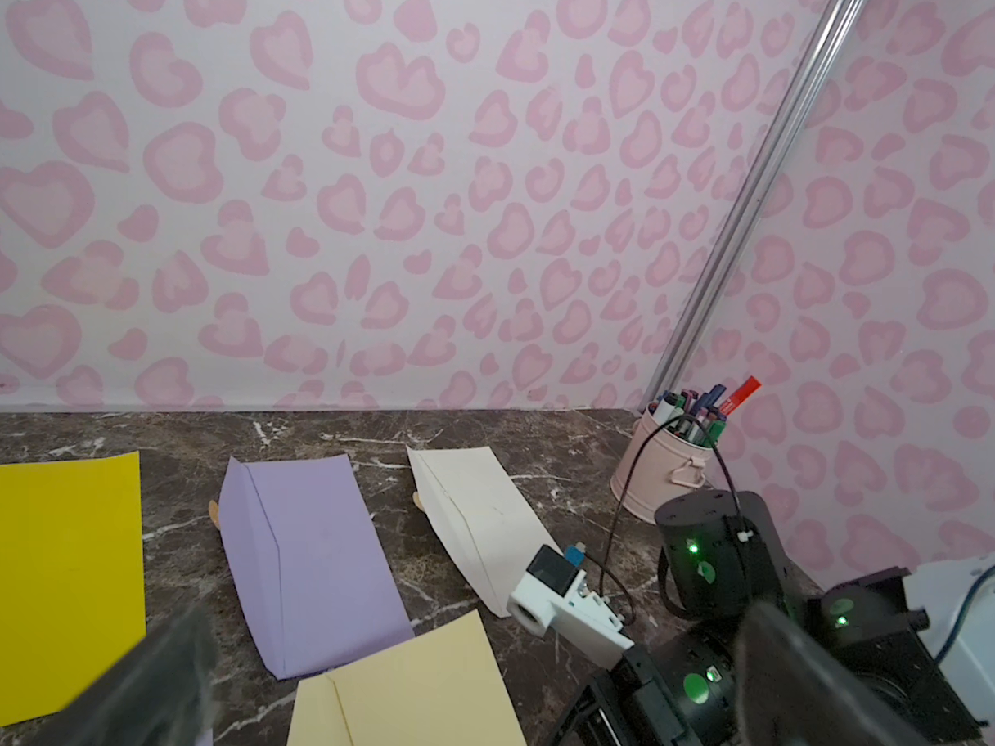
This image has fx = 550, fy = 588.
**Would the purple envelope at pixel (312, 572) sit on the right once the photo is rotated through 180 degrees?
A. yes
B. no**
A.

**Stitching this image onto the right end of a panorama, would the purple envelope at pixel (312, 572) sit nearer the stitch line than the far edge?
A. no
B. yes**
B.

